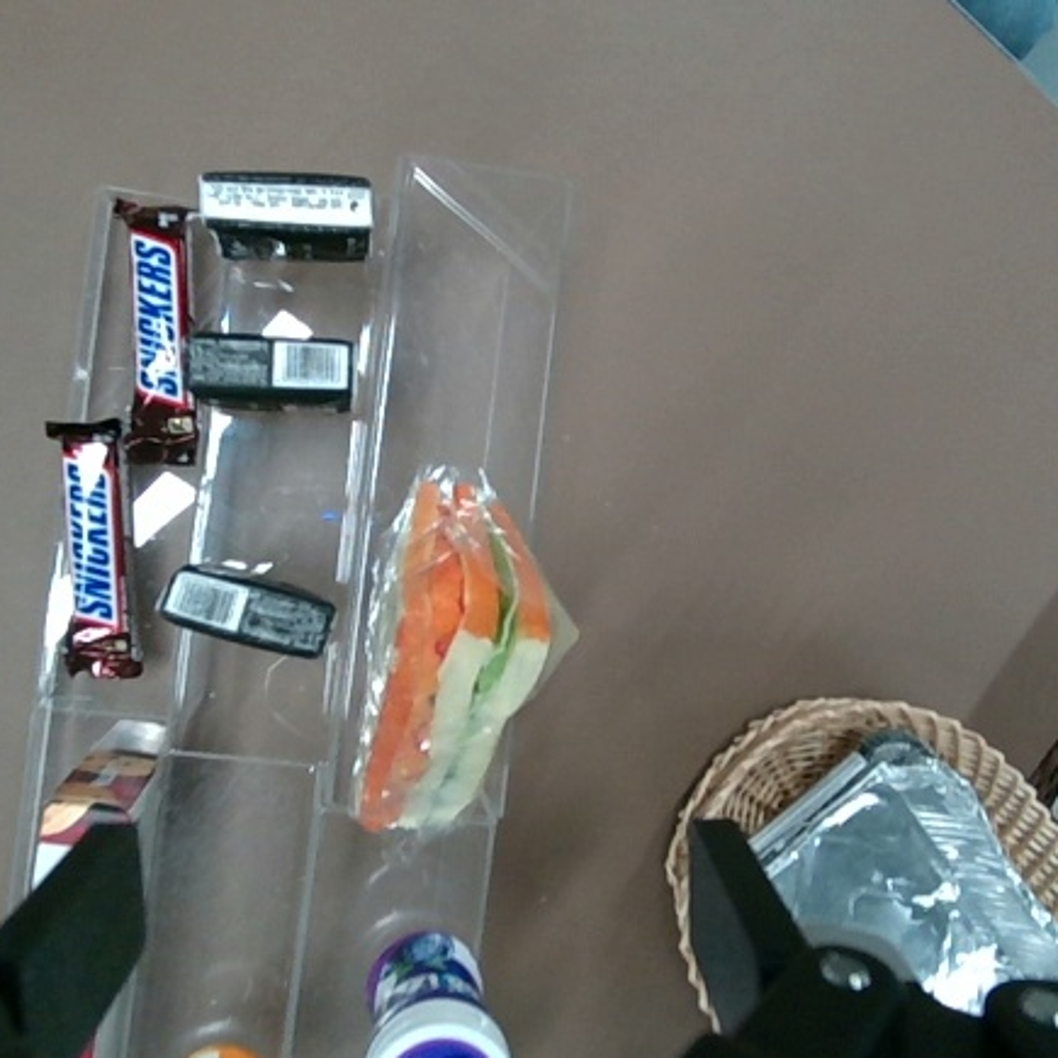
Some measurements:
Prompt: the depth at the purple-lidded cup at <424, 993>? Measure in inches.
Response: approximately 13.9 inches

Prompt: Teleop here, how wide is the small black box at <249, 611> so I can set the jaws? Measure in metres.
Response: approximately 0.028 metres

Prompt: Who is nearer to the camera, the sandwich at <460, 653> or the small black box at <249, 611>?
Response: the sandwich

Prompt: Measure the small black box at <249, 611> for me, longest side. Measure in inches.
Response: approximately 2.8 inches

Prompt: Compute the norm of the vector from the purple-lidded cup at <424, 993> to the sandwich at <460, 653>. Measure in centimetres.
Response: approximately 14.2 centimetres

